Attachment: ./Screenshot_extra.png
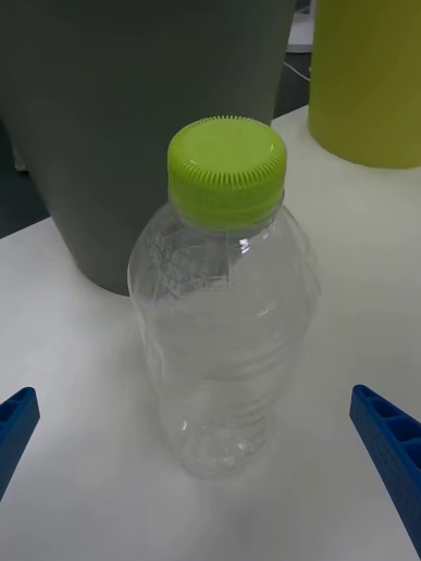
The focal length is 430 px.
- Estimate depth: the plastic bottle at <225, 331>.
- 13.4 cm
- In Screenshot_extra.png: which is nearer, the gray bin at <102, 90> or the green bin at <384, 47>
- the gray bin
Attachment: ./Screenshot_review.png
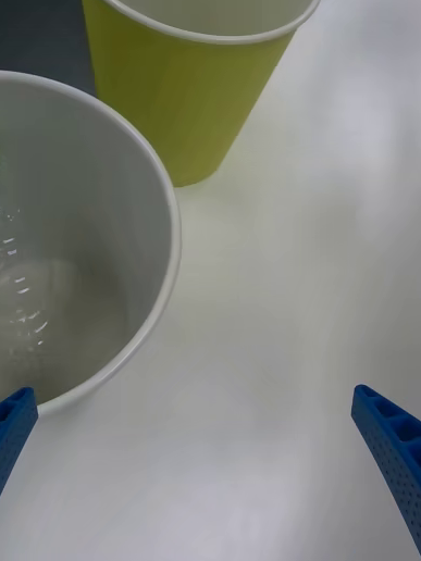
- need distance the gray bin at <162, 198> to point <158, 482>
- 27.9 cm
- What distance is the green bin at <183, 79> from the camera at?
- 34.1 cm
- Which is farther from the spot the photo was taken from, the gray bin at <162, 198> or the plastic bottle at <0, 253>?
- the plastic bottle
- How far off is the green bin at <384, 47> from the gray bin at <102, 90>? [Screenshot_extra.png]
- 27.3 cm
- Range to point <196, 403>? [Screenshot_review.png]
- 43.2 cm
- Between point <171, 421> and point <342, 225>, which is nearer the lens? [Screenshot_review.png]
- point <171, 421>
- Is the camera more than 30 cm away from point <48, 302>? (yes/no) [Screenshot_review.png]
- yes
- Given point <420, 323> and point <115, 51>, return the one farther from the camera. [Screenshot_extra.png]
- point <420, 323>
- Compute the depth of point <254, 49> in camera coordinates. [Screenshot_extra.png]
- 20.4 cm
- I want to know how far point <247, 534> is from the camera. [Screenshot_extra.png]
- 23.1 cm
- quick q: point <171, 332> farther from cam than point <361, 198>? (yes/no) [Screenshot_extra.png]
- no
